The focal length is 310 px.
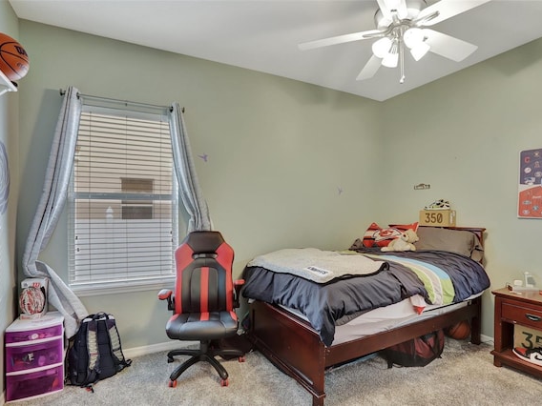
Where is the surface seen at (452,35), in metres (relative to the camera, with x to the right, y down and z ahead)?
(1.52, -1.40, 2.55)

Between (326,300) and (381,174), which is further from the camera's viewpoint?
(381,174)

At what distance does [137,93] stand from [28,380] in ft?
7.71

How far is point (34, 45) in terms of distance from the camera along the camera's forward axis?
2.38 m

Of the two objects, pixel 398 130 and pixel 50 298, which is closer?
pixel 50 298

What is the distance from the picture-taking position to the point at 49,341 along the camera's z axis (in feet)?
6.94

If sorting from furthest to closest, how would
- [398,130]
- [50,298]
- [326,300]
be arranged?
[398,130], [50,298], [326,300]

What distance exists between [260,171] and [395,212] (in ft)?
6.17

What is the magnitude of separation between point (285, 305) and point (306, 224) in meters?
1.39

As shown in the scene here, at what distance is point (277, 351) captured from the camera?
2433 millimetres

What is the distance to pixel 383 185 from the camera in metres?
4.09

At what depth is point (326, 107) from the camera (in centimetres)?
367

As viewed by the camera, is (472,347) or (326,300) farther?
(472,347)

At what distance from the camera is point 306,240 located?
11.5 feet

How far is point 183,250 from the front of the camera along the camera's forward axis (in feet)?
8.43

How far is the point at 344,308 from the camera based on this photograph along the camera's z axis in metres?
1.93

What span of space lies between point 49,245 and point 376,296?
8.24ft

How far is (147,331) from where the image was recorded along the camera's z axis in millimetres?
2707

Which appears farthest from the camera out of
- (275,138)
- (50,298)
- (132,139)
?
(275,138)

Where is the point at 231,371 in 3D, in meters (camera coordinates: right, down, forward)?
(-0.31, 1.32, 2.40)

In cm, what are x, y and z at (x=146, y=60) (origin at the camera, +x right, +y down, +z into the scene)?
(-112, -128, 275)

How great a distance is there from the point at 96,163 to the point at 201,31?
4.62 ft

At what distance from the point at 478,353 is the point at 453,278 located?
823mm
